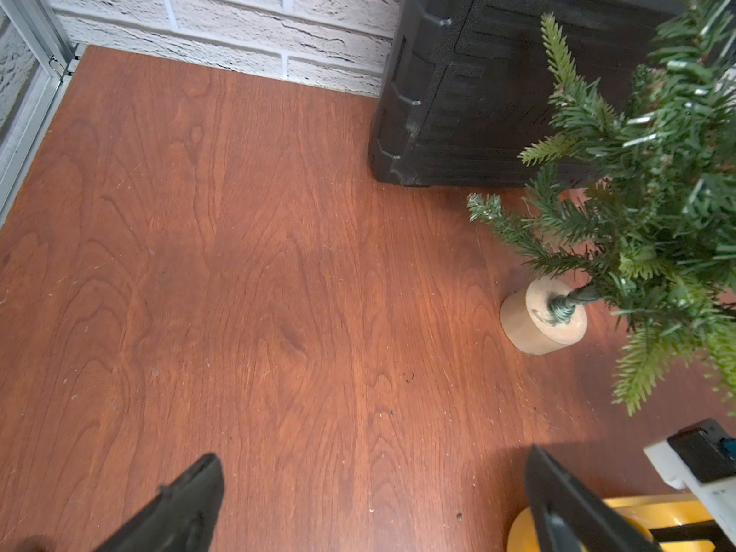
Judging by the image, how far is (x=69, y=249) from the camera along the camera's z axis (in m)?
0.302

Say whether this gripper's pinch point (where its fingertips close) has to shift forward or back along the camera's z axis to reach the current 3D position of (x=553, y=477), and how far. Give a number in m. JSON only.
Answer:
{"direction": "back", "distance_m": 0.017}

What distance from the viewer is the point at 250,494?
0.253 meters

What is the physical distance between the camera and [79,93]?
37.6 centimetres

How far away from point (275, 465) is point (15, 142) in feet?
1.433

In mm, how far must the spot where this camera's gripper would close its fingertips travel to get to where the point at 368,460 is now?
213

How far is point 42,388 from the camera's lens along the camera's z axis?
255mm

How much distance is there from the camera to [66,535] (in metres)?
0.223

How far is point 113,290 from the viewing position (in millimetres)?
294

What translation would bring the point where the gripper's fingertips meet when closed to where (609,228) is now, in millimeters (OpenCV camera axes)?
(151, -81, 100)

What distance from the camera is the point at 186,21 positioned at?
0.412m

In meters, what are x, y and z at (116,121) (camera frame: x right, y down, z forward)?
(-0.289, -0.167, 0.370)

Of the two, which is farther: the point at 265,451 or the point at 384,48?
the point at 384,48

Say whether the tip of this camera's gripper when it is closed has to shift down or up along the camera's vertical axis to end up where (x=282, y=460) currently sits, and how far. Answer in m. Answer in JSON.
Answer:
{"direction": "down", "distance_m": 0.096}

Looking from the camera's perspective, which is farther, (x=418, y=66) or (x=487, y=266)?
(x=487, y=266)

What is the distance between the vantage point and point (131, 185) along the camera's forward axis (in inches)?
13.43

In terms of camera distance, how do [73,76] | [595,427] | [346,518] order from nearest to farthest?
[346,518] < [595,427] < [73,76]

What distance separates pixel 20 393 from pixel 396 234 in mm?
364

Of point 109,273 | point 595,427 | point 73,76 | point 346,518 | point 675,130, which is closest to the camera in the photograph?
point 675,130

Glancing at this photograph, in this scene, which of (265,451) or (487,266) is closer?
(265,451)

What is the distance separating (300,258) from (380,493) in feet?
0.753

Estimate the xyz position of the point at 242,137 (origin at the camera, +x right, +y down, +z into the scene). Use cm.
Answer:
(-15.6, -16.2, 39.7)

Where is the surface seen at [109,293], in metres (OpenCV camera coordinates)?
(-0.239, 0.015, 0.293)

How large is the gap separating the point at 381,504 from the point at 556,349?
10.18 inches

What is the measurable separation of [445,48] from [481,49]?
0.107 ft

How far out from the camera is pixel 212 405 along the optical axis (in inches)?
10.74

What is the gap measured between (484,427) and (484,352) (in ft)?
0.242
